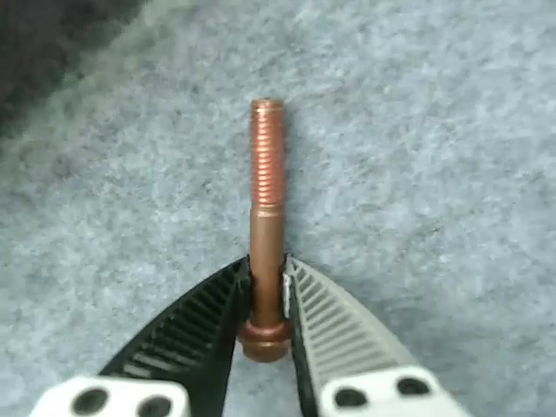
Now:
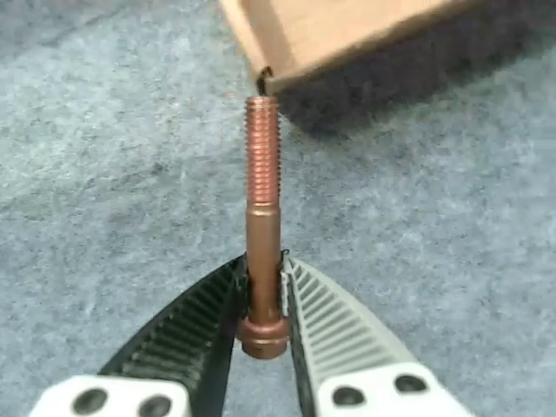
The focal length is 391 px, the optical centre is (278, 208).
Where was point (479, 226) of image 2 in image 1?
[225, 231]
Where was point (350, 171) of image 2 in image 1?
[20, 211]
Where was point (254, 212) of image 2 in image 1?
moved
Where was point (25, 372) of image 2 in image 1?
out of view
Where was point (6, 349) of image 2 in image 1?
out of view
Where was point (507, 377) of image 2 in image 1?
hidden
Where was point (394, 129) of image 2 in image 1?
[45, 138]
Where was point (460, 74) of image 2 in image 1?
[92, 27]
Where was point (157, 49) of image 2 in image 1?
out of view
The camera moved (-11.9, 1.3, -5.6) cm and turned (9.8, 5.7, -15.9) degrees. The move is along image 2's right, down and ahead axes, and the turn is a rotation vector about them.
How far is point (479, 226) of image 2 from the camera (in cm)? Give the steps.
In image 1: (225, 231)
Lens distortion: small
With the camera's turn undone = (225, 231) rotated by (-9.8, -5.7, 15.9) degrees = (170, 278)
Parallax in x = 170 - 479 = -309 px
Pixels from centre = 170 - 278 = -108 px
Depth = (focal length × move right - pixels from centre × move ahead) / parallax = (391 × (-11.9) - (-108) × (-5.6)) / (-309) = (-4652.9 - 604.8) / (-309) = -5257.7 / (-309) = 17.0 cm
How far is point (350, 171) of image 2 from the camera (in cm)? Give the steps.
In image 1: (20, 211)
Lens distortion: small
With the camera's turn undone = (20, 211) rotated by (-9.8, -5.7, 15.9) degrees = (-39, 198)
Parallax in x = -39 - 350 = -389 px
Pixels from centre = -39 - 278 = -317 px
Depth = (focal length × move right - pixels from centre × move ahead) / parallax = (391 × (-11.9) - (-317) × (-5.6)) / (-389) = (-4652.9 - 1775.2) / (-389) = -6428.1 / (-389) = 16.5 cm
